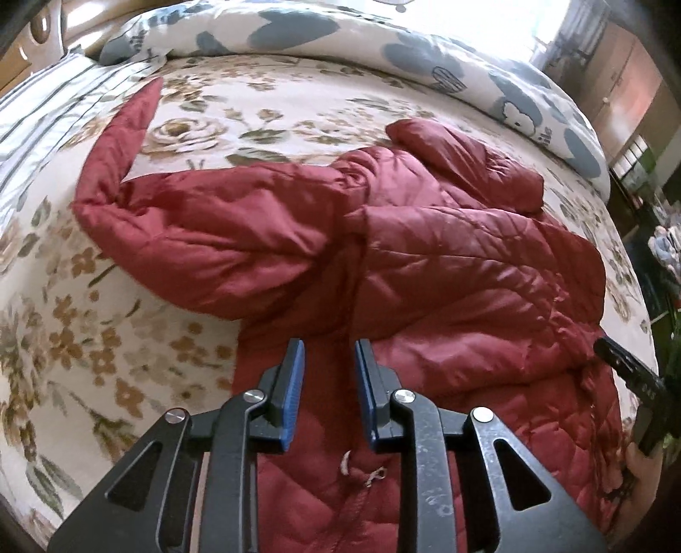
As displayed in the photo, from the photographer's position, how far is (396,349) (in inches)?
5.73

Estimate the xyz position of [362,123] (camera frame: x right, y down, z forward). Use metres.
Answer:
(0.051, -0.228, 0.337)

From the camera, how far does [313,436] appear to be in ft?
0.397

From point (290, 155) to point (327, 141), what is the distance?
5.7cm

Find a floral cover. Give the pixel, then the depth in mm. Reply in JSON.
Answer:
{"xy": [264, 111], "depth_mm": 315}

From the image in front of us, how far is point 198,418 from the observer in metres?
0.068

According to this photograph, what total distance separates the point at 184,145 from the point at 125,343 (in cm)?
23.8

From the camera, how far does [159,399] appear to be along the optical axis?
13.9 cm

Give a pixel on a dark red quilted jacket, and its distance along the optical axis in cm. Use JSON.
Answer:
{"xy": [426, 264], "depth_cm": 14.6}

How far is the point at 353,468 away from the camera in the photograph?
0.372 ft

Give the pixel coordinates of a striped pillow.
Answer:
(47, 102)

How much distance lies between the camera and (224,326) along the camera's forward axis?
0.177m

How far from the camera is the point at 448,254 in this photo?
14.9 centimetres

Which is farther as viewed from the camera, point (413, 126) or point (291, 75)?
point (291, 75)

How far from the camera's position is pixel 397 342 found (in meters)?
0.149

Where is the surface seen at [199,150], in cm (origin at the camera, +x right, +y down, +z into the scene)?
(-15.0, -15.1, 25.6)

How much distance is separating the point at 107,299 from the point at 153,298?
0.049 m

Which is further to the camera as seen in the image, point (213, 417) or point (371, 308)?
point (371, 308)

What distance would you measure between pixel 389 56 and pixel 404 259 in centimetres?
59.5

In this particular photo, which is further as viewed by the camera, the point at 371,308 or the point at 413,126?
the point at 413,126
